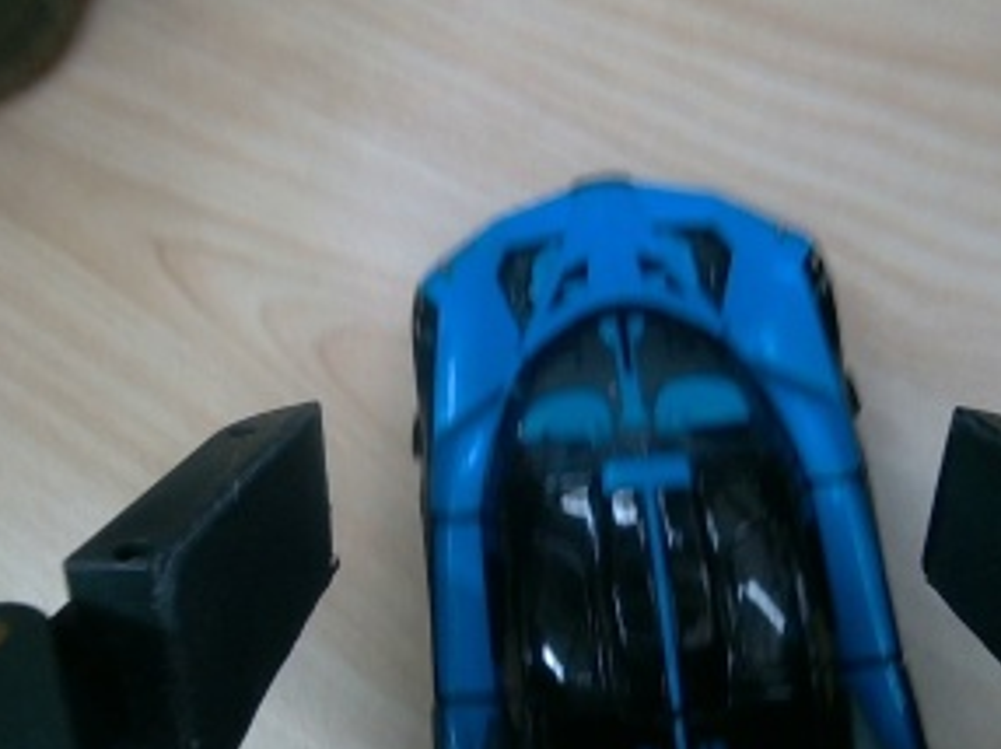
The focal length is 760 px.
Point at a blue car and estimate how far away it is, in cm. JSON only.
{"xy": [673, 694], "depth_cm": 7.8}
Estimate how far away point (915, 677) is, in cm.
11.9
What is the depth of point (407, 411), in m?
0.143
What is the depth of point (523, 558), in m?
0.103
